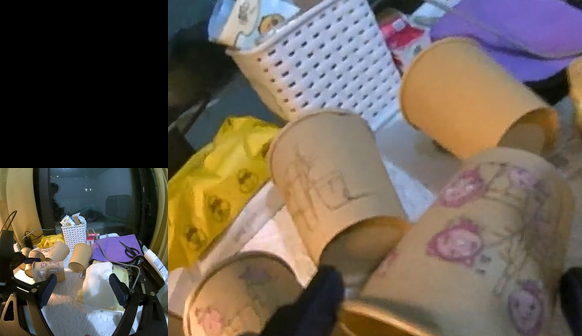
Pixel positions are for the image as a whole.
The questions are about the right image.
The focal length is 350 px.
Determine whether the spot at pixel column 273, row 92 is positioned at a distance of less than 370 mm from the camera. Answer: Yes
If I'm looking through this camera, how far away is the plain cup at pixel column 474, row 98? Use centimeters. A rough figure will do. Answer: 18 cm
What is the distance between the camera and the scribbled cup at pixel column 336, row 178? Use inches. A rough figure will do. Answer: 7 in
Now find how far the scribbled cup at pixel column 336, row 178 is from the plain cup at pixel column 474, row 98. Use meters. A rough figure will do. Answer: 0.08 m
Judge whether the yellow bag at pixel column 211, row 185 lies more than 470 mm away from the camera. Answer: No
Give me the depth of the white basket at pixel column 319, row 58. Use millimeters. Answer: 242 mm
